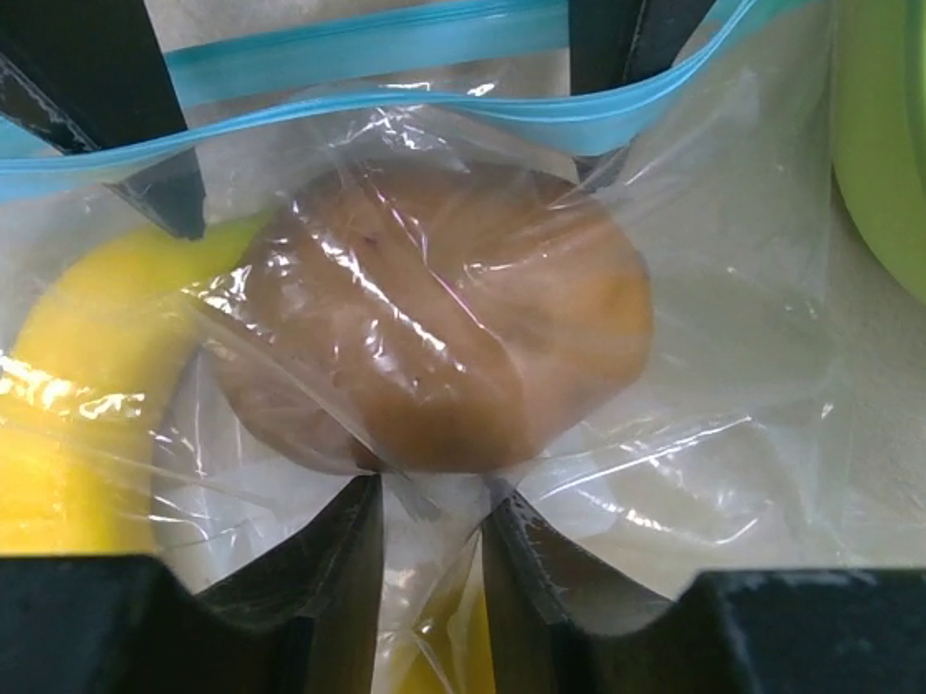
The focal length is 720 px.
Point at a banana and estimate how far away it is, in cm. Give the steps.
Position in the image: (68, 429)
Endpoints: (13, 349), (169, 399)
Apparent span = √((169 - 13)² + (399 - 349)²) = 164 px
Physical span ≈ 3.7 cm
Depth = focal length · physical span / apparent span = 720 · 3.7 / 164 = 16.2 cm
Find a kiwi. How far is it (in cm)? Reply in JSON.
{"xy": [441, 328], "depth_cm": 13.6}
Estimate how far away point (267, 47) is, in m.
0.159
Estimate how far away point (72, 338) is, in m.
0.164
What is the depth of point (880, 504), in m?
0.181
